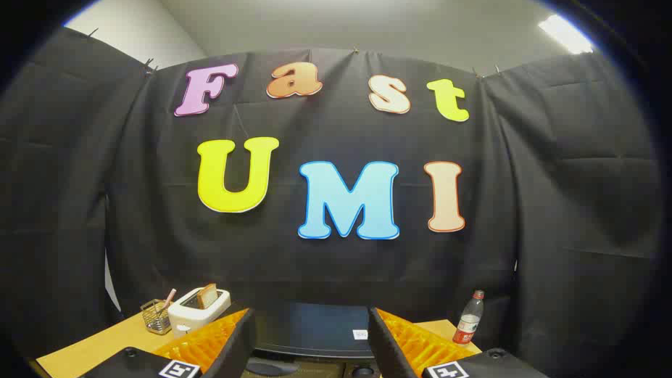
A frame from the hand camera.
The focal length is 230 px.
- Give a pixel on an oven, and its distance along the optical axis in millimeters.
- The camera can't see the oven from here.
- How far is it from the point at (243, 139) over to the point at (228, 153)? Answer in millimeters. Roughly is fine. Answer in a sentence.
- They're about 78 millimetres apart.
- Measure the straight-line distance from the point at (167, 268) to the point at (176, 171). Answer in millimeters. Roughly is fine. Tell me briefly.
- Approximately 433 millimetres.
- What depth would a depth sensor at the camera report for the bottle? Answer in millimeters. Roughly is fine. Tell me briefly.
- Around 453 millimetres.
